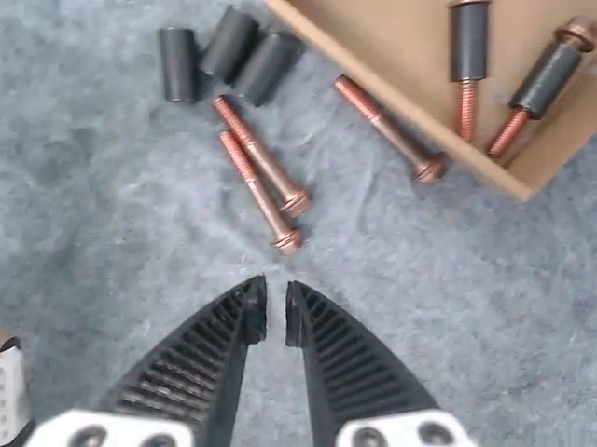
Between the spot at column 328, row 292 and the spot at column 341, row 346, the object deeper in the scene is the spot at column 328, row 292.
Along the camera's viewing axis, the spot at column 188, row 284 is 26.4 cm out.
The picture puts the spot at column 287, row 241 at a depth of 24.7 cm.
The range from the camera to the spot at column 533, row 29 is 22.4 cm.
The spot at column 340, row 305 appears at a camera distance of 26.2 cm.
The camera sees the spot at column 186, row 250 at a depth of 25.9 cm.
